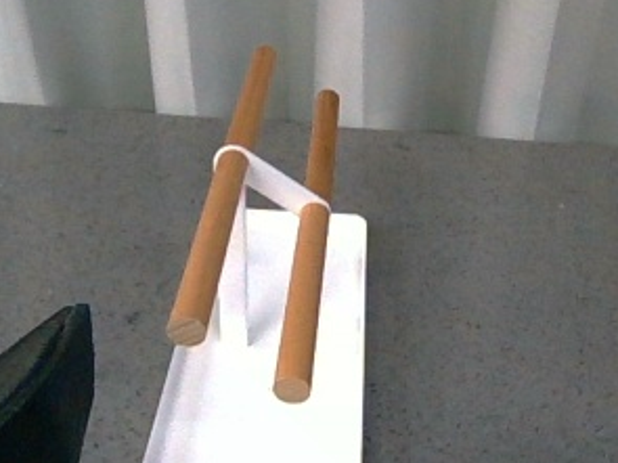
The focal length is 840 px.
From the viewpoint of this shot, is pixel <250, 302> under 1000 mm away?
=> yes
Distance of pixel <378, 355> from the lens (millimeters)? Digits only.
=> 495
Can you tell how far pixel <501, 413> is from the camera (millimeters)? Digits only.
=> 461
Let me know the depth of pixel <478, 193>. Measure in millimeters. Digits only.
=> 642
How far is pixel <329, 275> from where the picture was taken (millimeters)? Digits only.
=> 548
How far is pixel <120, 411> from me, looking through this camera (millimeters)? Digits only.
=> 458
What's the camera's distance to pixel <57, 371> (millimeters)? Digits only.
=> 91
